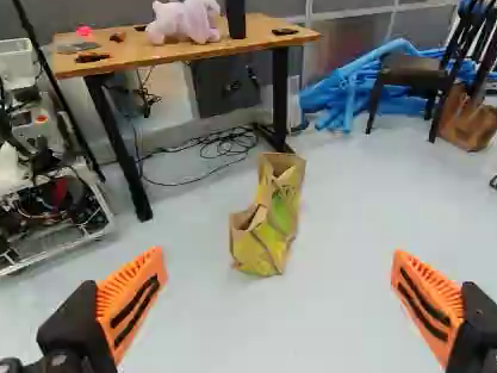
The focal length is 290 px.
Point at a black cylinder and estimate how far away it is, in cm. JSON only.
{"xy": [235, 14], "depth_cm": 111.9}
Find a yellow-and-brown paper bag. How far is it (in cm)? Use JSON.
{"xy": [269, 218], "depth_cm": 107.7}
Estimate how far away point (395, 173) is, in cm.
166.7
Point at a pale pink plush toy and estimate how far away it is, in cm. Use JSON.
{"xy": [185, 19], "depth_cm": 107.2}
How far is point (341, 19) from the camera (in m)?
2.051
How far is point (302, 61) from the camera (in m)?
2.050
